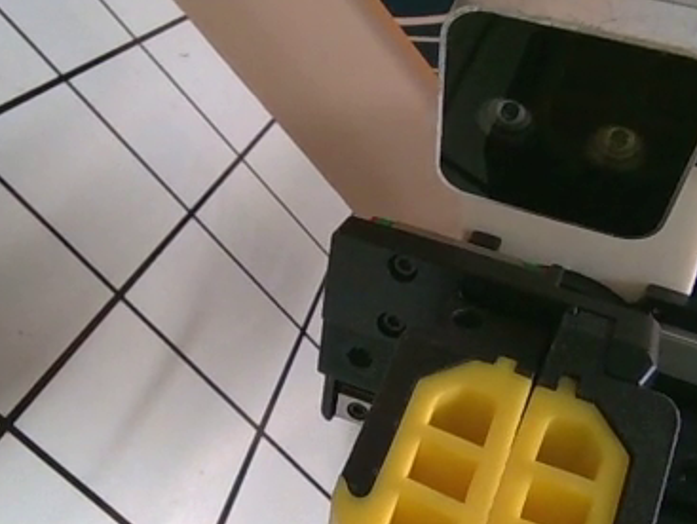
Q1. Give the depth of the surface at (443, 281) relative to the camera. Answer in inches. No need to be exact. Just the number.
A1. 6

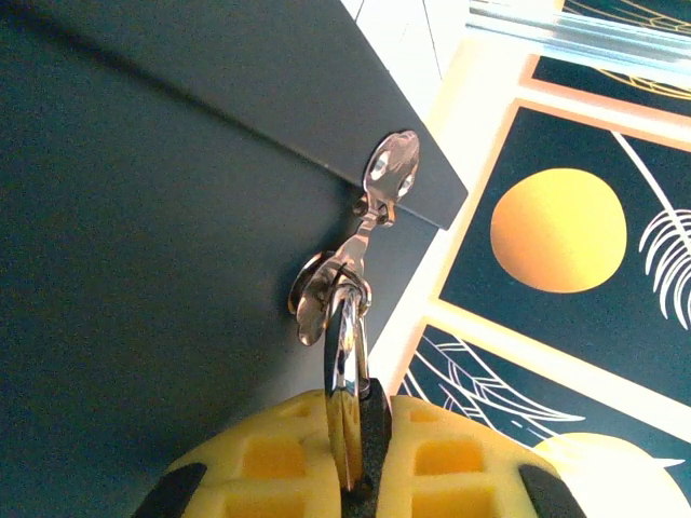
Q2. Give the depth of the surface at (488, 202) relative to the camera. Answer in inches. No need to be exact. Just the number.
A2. 25

